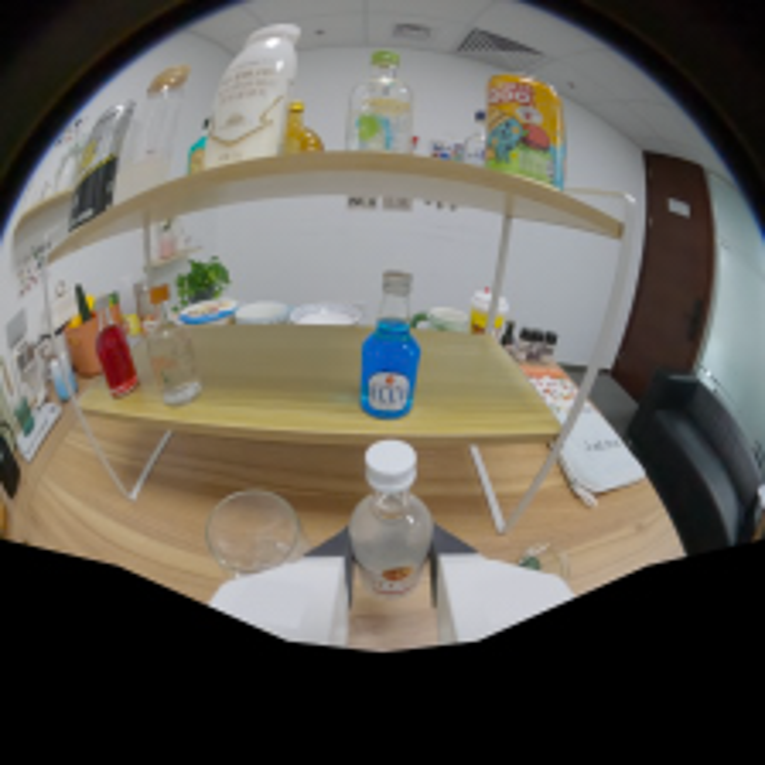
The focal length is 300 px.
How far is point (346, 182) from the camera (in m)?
0.161
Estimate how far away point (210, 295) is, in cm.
121.6
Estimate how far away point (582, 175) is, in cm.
142.4
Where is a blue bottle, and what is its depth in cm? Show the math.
Pixel: (391, 367)
Edges: (363, 342), (418, 347)
Apparent size = √((418 − 363)² + (347 − 342)²) = 55 px
Physical size ≈ 3.5 cm
Distance = focal length × physical size ÷ apparent size = 300 × 3.5 ÷ 55 = 19.1 cm
